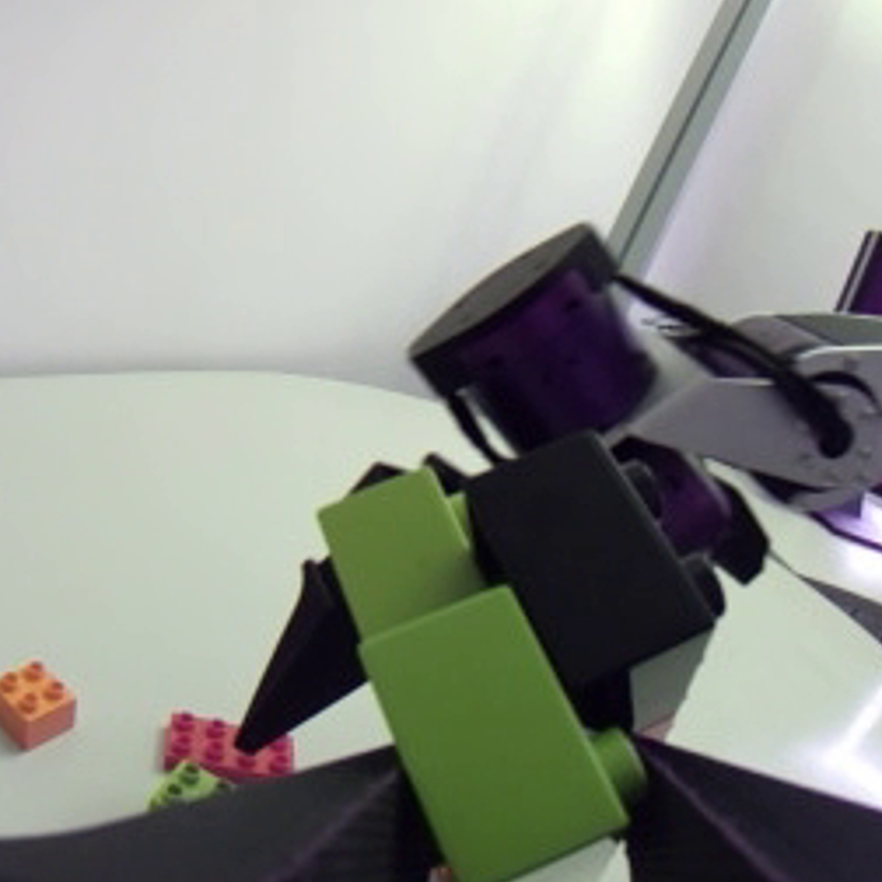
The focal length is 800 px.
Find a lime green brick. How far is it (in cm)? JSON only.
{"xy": [530, 782], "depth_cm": 8.4}
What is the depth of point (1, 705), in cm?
29.7
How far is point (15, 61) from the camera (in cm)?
45.0
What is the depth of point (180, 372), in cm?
78.6
